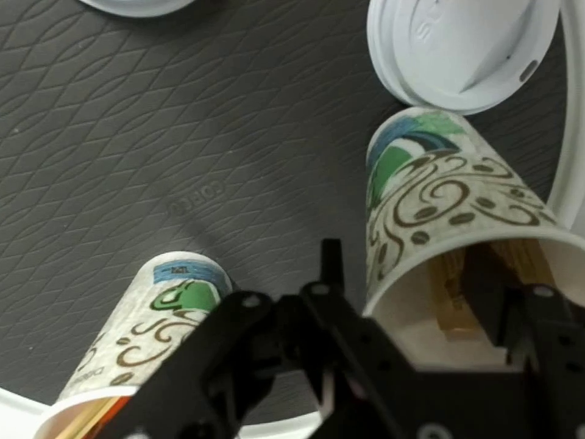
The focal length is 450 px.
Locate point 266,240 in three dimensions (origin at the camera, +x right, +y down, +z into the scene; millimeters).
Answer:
(-16, 13, 278)

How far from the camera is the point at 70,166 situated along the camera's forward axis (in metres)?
0.251

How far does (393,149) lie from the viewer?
0.207 meters

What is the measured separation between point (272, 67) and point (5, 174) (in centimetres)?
15.5

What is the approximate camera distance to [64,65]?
225mm

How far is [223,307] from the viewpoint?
0.116 m

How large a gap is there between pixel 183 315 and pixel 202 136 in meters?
0.094

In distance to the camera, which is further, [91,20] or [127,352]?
[91,20]

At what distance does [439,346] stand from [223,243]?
14.8 centimetres

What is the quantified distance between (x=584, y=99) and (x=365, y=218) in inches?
5.35

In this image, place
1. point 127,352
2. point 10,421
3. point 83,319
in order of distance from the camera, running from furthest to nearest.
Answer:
1. point 10,421
2. point 83,319
3. point 127,352

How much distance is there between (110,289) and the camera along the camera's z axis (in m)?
0.291

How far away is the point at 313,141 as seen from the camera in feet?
0.809

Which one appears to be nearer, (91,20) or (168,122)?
(91,20)

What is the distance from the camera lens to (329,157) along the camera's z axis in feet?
0.826

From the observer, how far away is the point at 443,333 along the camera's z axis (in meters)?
0.174

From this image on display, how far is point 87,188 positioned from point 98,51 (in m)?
0.075

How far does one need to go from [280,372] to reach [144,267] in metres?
0.180

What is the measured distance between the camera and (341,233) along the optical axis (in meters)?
0.277

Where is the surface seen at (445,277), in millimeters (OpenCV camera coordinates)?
(60, 23, 173)

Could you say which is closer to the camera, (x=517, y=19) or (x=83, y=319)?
(x=517, y=19)

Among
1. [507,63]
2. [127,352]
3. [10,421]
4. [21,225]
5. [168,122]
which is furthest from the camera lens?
[10,421]

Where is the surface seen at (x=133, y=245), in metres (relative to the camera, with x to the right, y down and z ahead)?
(-0.095, 0.016, 0.276)
